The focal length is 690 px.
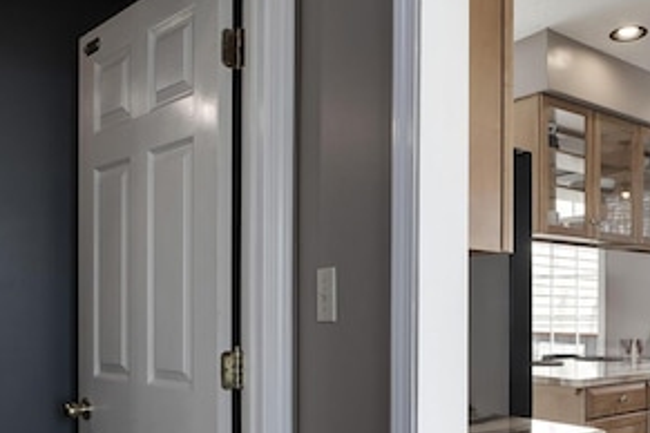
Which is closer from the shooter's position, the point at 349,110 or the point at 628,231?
the point at 349,110

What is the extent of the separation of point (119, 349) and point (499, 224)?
116cm

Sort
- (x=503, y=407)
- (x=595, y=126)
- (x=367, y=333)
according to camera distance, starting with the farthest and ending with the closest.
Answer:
(x=595, y=126)
(x=503, y=407)
(x=367, y=333)

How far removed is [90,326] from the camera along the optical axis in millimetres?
2244

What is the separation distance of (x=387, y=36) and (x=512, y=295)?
1.39 m

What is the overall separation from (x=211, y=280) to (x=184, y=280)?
12cm

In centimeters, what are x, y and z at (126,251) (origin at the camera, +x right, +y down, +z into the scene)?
(-56, 11, 210)

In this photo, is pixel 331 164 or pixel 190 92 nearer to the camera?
pixel 331 164

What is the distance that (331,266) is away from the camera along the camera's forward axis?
1.53 metres

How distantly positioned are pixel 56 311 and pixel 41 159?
0.50 meters

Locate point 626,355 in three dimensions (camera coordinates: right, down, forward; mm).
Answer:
(2049, 941, 4410)

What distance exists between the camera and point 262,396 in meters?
1.57

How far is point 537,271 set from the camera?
4.14m

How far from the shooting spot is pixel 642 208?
415 cm

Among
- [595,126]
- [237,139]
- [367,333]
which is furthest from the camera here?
[595,126]

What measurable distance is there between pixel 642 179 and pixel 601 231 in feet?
1.74

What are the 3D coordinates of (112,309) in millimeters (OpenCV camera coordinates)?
(-611, 283, 2135)

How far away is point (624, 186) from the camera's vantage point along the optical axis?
409 cm

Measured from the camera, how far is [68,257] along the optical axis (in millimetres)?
2515

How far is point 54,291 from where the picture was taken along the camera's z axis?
2476 mm

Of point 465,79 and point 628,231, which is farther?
point 628,231

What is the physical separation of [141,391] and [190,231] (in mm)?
493

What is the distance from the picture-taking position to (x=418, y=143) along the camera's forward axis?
132cm
